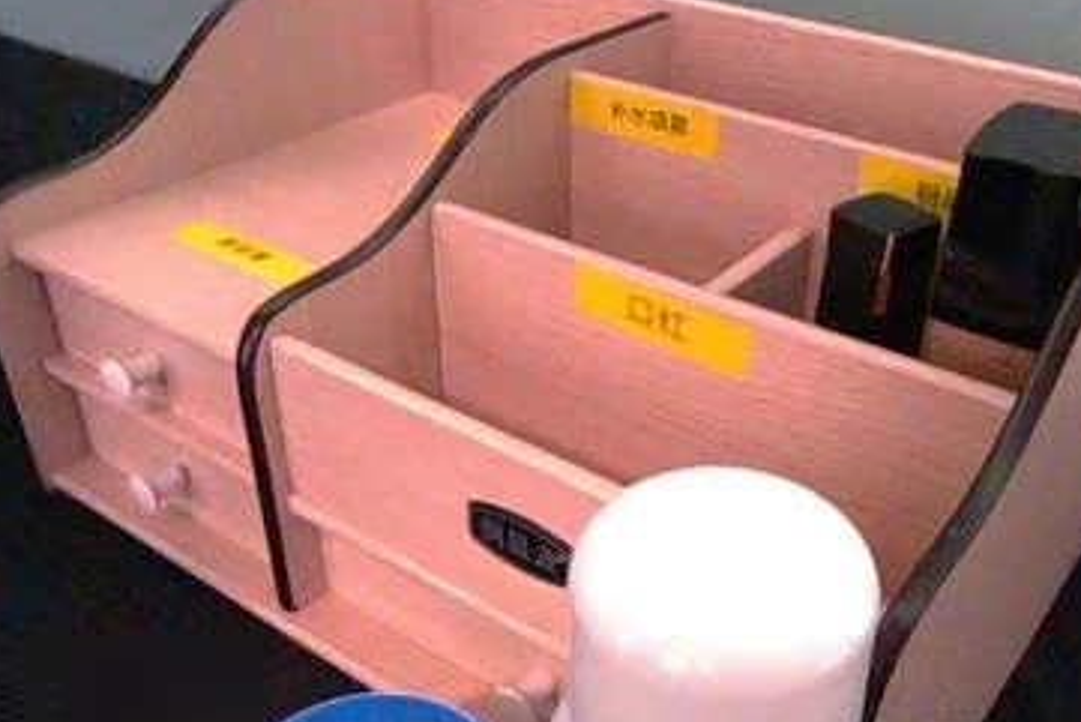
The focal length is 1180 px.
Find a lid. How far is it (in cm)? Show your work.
Pixel: (723, 588)
Endpoints: (577, 639), (871, 646)
Apparent size = √((871 − 577)² + (646 − 639)²) = 294 px
Actual size ≈ 3.2 cm
Distance = focal length × actual size / apparent size = 1180 × 3.2 / 294 = 12.8 cm
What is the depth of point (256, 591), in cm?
32.5
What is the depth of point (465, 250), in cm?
30.7
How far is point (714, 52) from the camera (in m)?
0.37
